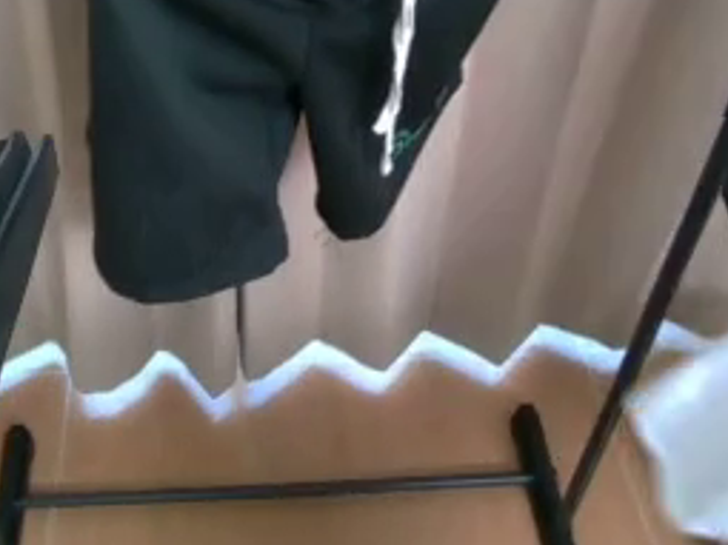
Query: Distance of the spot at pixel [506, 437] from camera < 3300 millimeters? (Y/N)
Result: Y
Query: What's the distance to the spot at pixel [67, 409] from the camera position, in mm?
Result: around 1436 millimeters
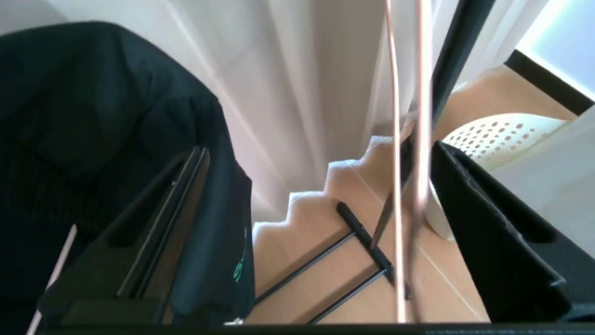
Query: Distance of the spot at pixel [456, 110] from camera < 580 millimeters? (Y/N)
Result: N
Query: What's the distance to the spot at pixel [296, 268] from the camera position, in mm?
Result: around 1121 millimeters
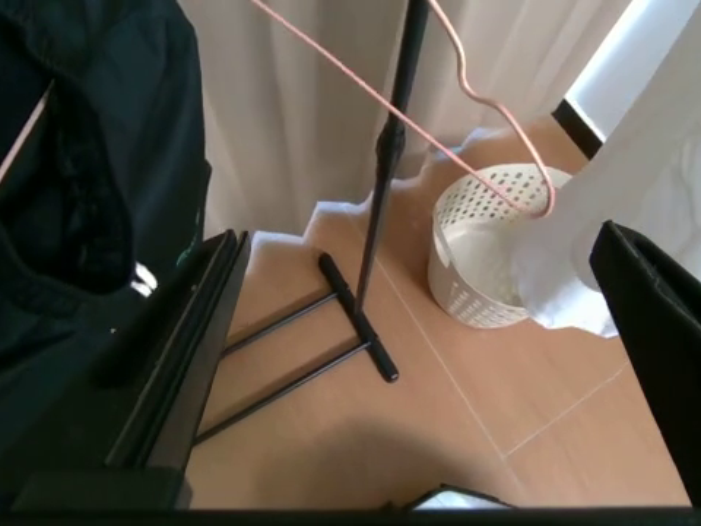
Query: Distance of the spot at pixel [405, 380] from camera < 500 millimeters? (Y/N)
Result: N
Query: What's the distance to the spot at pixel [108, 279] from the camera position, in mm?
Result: around 379 millimeters
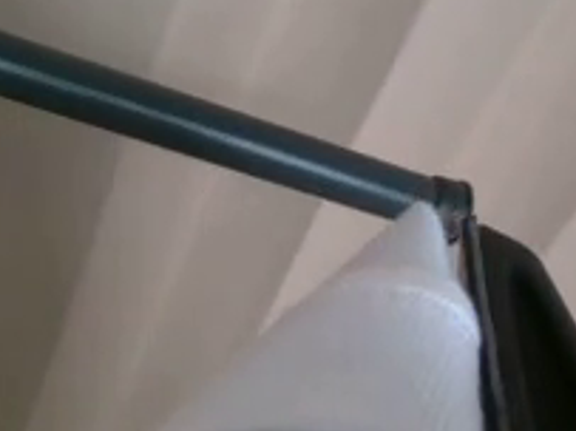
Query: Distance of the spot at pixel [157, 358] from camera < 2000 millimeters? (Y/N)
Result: Y
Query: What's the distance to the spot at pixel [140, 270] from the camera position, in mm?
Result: around 723 millimeters
